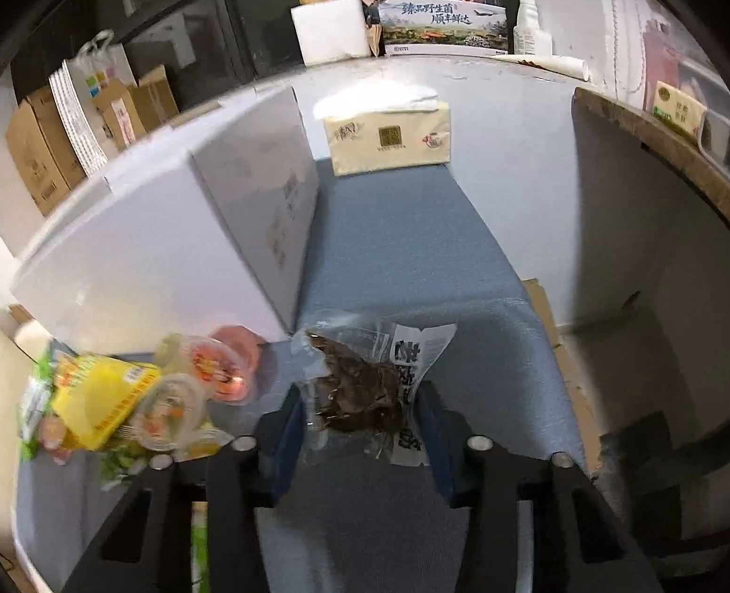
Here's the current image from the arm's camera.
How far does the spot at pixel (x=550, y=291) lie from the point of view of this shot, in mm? 616 mm
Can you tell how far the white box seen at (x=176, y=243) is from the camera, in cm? 10.7 cm
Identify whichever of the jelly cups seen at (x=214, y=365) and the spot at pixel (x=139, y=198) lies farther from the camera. the jelly cups seen at (x=214, y=365)
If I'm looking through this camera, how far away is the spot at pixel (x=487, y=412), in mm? 125 mm
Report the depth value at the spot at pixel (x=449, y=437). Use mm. 78 mm
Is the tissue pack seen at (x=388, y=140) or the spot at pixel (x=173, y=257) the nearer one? the spot at pixel (x=173, y=257)
